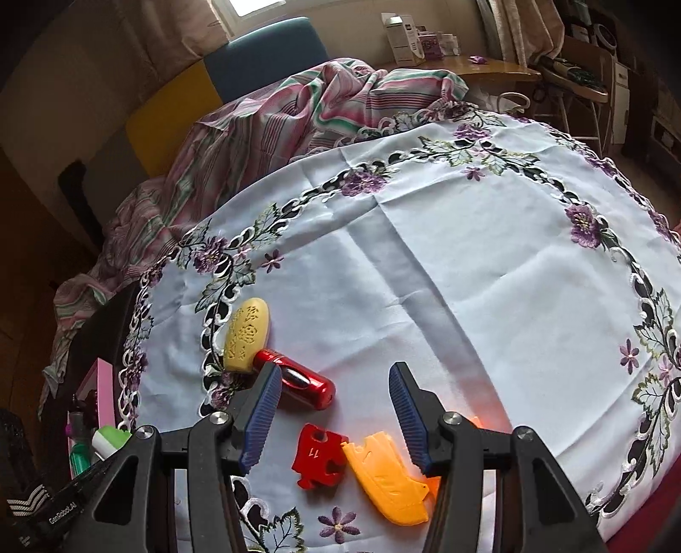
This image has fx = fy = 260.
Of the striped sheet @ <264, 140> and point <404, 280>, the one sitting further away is the striped sheet @ <264, 140>.
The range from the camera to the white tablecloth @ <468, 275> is 20.0 cm.
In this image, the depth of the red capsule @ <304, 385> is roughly 17.7 cm.
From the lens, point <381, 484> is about 11.9 cm away.
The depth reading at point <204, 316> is 28.3 cm.
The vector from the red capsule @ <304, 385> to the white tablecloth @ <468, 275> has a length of 15.8 cm.
